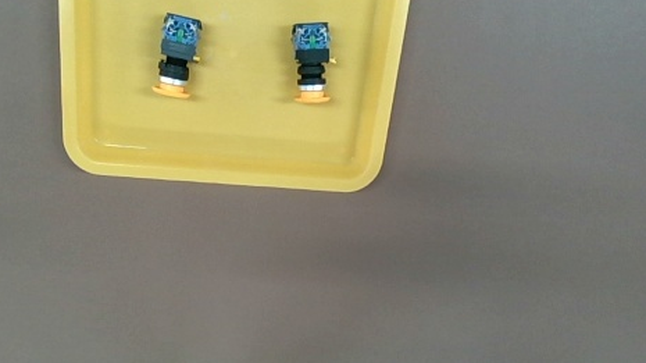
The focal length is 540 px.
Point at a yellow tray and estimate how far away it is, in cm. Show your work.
Location: (234, 141)
Edges: (60, 27), (397, 65)
Apparent span = √((397 - 60)² + (65 - 27)²) = 339 px
Real span ≈ 33.1 cm
Depth = focal length · real span / apparent span = 540 · 33.1 / 339 = 52.7 cm
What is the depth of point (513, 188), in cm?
61.9
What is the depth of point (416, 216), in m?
0.62
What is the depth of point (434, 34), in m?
0.56
